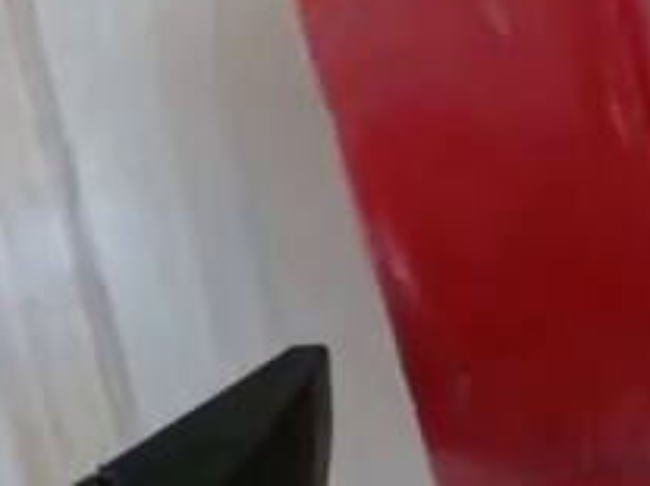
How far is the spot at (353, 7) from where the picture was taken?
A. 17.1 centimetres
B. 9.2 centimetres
B.
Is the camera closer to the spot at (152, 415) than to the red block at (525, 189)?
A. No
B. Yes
A.
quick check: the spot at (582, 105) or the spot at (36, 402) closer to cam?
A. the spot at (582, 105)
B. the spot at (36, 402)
A.
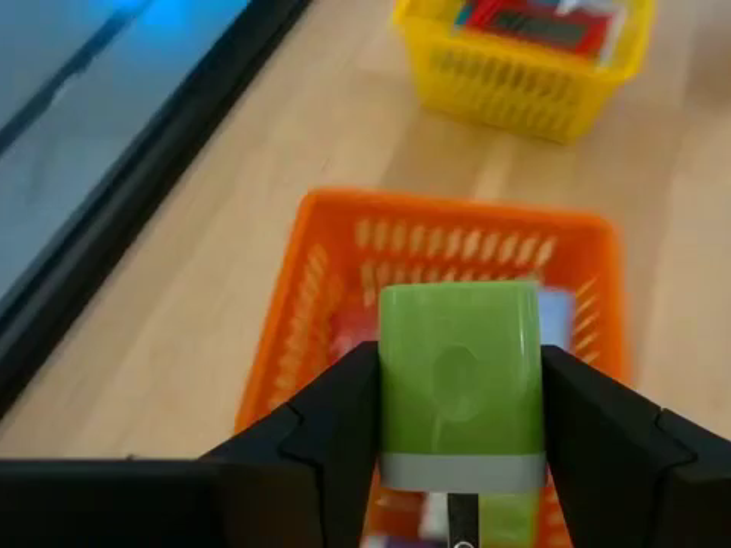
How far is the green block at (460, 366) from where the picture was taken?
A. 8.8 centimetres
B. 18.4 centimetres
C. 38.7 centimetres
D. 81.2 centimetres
A.
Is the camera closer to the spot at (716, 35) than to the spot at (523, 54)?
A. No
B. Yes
A.
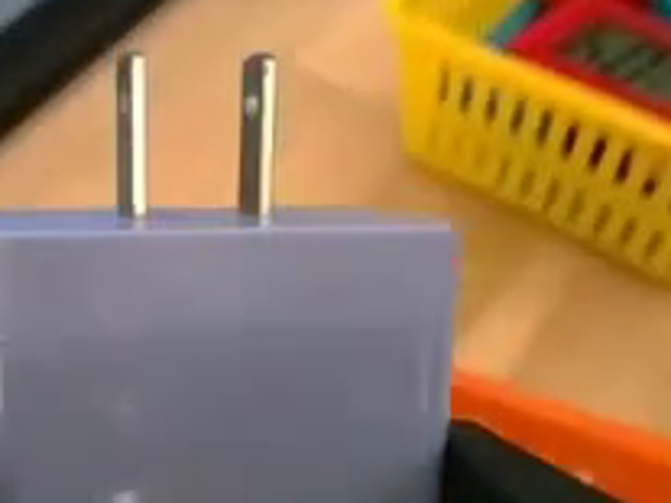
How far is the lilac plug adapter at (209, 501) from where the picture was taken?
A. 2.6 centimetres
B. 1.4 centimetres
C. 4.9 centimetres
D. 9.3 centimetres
D.
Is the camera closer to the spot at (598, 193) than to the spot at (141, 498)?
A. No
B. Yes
A.
